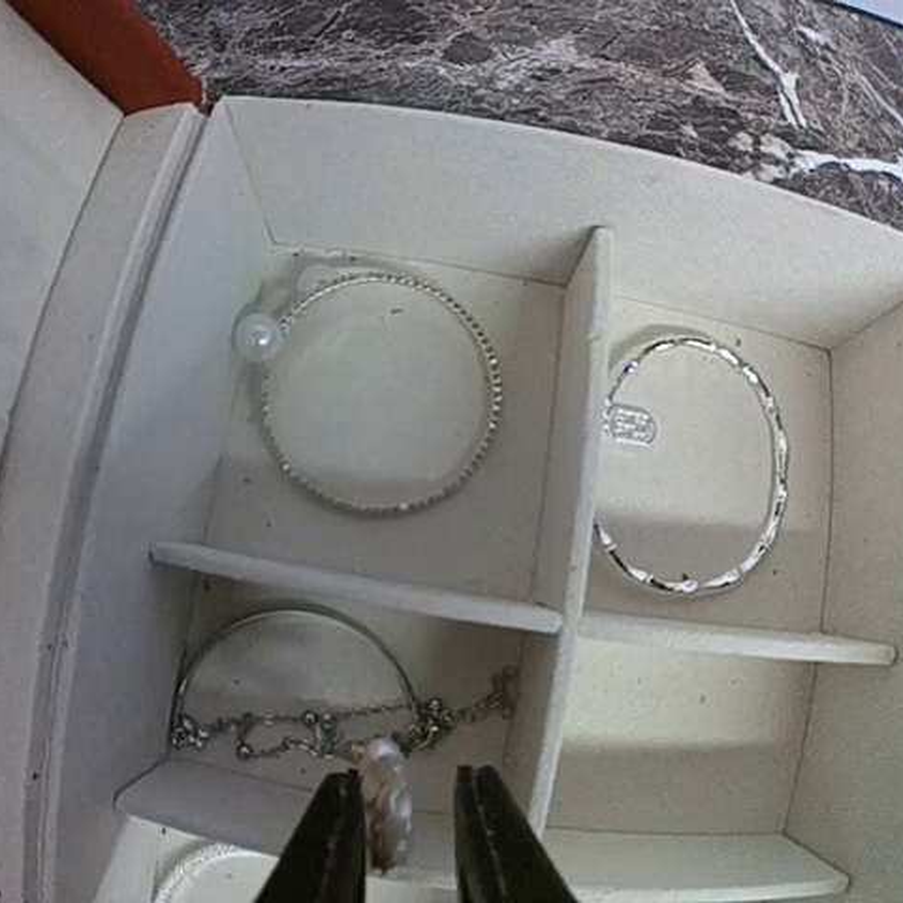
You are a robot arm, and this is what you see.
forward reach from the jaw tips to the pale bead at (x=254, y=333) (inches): 3.2
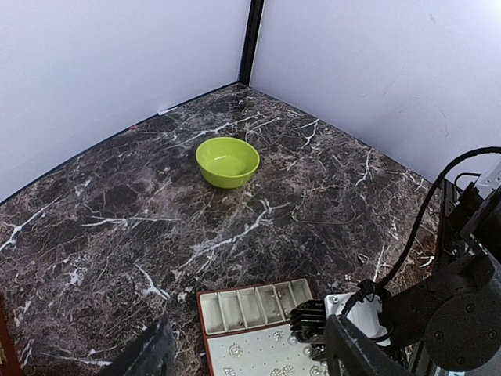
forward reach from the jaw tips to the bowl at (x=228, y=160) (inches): 17.1
